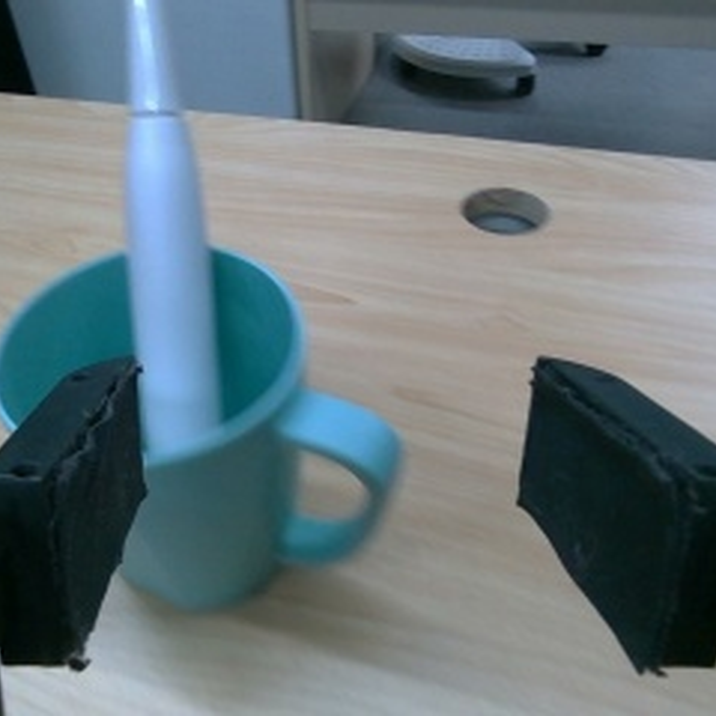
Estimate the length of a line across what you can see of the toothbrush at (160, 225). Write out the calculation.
Physical size: about 2.2 cm
Endpoints: (128, 228), (205, 222)
Size in pixels = sqrt((205 - 128)^2 + (228 - 222)^2) = 77 px
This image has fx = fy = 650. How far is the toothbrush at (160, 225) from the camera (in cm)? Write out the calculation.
Depth = focal length * physical size / size in pixels = 650 * 2.2 / 77 = 18.6 cm
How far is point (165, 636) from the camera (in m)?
0.219
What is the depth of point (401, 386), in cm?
29.0
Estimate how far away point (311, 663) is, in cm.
20.9
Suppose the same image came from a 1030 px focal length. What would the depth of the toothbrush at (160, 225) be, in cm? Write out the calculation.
Depth = focal length * physical size / size in pixels = 1030 * 2.2 / 77 = 29.4 cm
